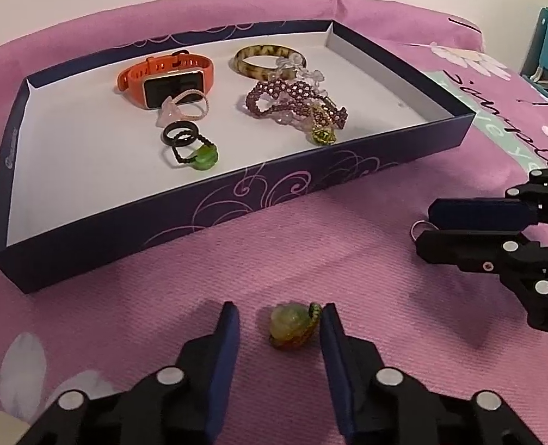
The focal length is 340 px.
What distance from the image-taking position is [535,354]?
121 mm

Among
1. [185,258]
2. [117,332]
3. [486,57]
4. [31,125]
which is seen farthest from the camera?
[486,57]

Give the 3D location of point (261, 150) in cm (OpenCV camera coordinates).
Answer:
(-0.7, -4.2, 19.3)

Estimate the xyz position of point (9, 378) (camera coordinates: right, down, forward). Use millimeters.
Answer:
(-110, 64, 95)

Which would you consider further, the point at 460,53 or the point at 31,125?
the point at 460,53

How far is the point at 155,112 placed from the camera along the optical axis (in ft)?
0.691

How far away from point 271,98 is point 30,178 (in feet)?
0.567

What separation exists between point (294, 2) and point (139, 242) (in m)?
0.346

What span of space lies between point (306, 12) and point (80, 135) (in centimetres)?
30.3

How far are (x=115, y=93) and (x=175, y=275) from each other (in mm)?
170

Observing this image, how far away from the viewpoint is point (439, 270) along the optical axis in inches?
5.93

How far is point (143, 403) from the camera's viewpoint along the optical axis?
6.4 centimetres

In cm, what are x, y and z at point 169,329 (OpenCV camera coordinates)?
(-4.1, 4.2, 12.2)

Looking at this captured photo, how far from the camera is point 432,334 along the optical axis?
0.129m

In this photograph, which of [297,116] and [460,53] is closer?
[297,116]

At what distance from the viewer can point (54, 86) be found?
0.212 meters

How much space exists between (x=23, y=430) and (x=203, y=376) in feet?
0.291

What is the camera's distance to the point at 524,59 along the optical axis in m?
0.634

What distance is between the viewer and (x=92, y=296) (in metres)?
0.126

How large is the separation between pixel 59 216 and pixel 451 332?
0.657 ft

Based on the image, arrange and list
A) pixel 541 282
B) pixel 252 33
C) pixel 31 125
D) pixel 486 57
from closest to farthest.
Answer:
1. pixel 541 282
2. pixel 31 125
3. pixel 252 33
4. pixel 486 57

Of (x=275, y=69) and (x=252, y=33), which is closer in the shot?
(x=275, y=69)

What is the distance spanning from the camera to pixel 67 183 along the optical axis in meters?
0.163
